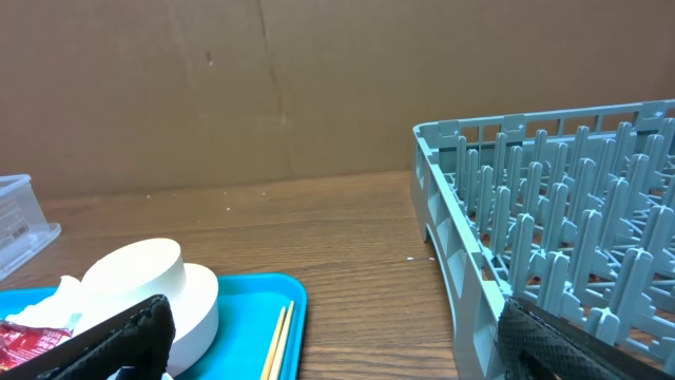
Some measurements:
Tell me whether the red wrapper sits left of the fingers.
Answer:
yes
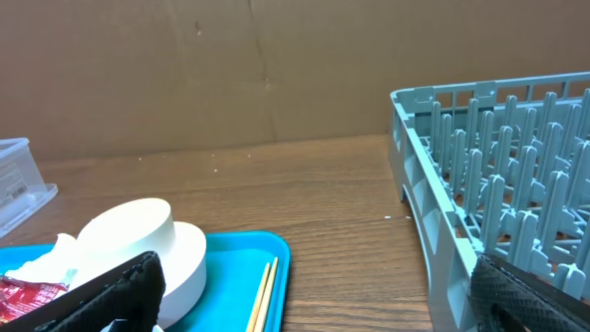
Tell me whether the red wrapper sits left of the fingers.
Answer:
yes
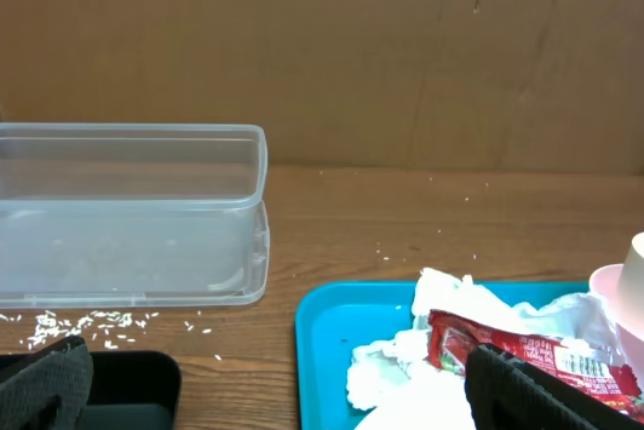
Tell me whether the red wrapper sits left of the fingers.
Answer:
no
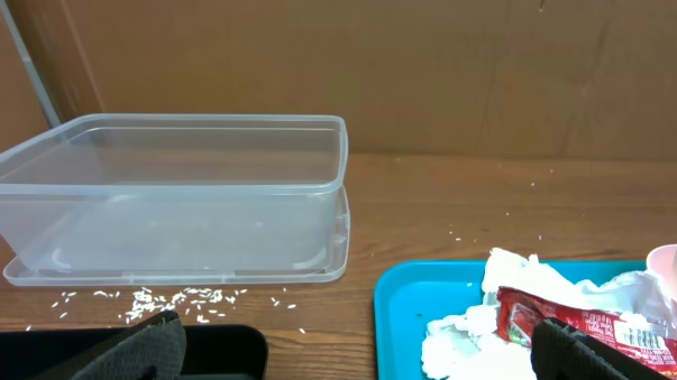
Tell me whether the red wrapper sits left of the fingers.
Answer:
no
